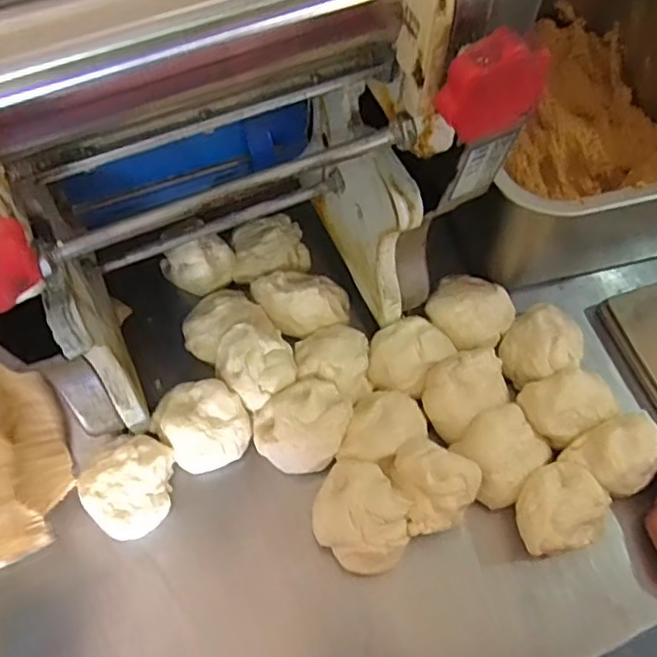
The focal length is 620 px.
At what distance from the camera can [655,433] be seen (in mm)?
455

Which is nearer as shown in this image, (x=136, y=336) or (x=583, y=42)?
(x=136, y=336)

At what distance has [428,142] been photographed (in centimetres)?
31.0

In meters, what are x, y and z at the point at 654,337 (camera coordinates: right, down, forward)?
(0.274, 0.008, 0.520)

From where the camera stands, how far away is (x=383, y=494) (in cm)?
43.0

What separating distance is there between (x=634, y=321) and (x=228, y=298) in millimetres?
344

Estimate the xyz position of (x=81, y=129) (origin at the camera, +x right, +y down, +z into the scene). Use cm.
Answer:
(-11.3, -9.1, 28.2)

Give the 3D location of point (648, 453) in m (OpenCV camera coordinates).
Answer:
(0.230, 0.089, 0.444)

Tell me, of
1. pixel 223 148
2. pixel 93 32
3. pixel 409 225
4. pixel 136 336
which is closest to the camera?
pixel 93 32

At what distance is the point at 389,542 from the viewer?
0.43 m

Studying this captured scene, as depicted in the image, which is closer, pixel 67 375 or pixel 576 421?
pixel 67 375

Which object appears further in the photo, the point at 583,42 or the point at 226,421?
the point at 583,42

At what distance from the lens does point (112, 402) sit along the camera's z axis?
436 mm

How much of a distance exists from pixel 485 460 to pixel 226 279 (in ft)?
0.85

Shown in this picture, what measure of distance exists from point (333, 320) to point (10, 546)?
0.30 meters

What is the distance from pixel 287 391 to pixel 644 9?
49.0 centimetres

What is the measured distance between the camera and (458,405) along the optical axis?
0.47 m

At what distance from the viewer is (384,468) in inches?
17.88

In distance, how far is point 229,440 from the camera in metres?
0.47

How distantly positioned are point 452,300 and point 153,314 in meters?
0.26

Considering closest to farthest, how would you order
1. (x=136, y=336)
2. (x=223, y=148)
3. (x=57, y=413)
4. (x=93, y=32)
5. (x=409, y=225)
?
(x=93, y=32) < (x=409, y=225) < (x=223, y=148) < (x=57, y=413) < (x=136, y=336)

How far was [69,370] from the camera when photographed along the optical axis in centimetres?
41.2

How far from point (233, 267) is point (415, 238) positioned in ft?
0.54
